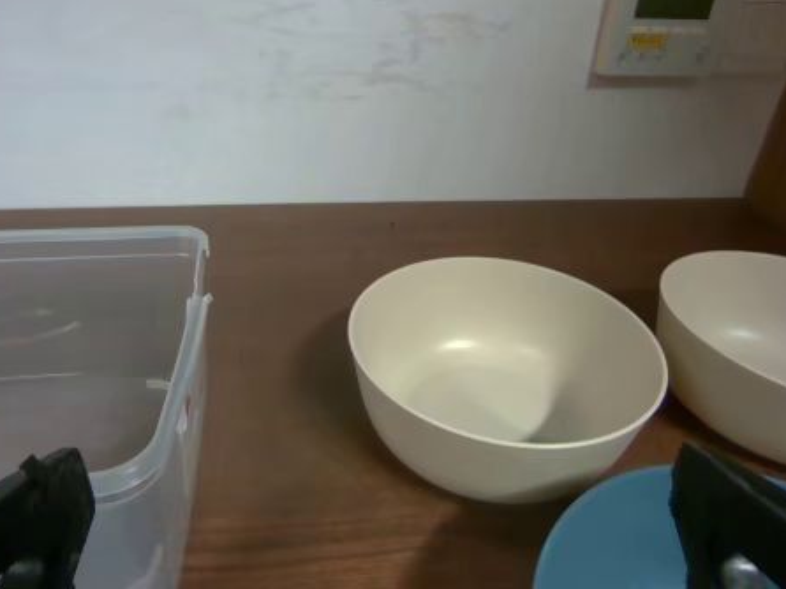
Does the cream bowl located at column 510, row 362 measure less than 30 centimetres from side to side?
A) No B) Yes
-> B
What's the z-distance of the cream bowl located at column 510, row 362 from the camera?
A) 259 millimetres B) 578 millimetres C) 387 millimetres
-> C
